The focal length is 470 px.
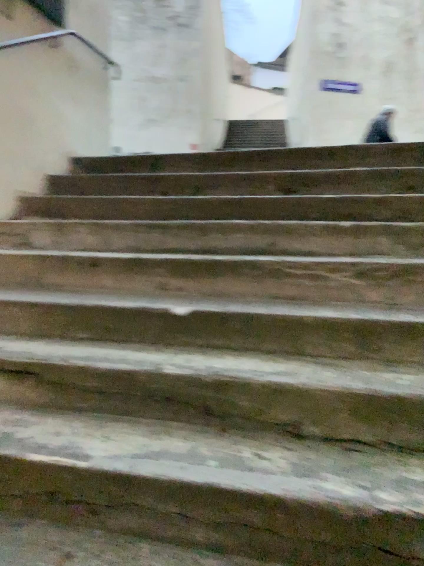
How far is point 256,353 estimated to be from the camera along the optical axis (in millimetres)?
1589

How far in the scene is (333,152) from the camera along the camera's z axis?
2.77 m

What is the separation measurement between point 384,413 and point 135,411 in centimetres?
72

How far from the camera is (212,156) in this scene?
9.95ft

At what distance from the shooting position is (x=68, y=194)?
2.96 meters

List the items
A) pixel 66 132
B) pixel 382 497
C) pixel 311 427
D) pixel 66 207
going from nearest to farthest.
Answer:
pixel 382 497 < pixel 311 427 < pixel 66 207 < pixel 66 132

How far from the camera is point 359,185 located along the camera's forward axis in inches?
103

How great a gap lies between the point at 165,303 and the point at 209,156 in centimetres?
155

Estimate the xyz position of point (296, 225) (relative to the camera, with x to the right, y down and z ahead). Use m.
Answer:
(0.41, -0.25, 2.31)

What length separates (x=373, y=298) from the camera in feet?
5.79

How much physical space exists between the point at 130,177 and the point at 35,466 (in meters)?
2.17

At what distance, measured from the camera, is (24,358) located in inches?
61.7

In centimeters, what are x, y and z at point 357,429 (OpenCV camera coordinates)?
(39, 41, 126)

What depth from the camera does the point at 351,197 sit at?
2.50 meters

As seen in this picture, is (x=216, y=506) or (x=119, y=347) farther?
(x=119, y=347)

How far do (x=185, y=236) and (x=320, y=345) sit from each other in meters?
0.96

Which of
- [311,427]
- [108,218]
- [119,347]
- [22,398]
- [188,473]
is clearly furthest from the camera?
[108,218]

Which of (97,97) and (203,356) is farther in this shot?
(97,97)

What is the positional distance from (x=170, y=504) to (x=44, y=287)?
1.25 m

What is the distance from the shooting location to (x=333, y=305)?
5.62 feet

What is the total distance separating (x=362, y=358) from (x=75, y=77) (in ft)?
9.47

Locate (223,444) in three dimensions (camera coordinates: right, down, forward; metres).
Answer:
(0.03, 0.44, 1.24)

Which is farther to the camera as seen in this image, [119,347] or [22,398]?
[119,347]
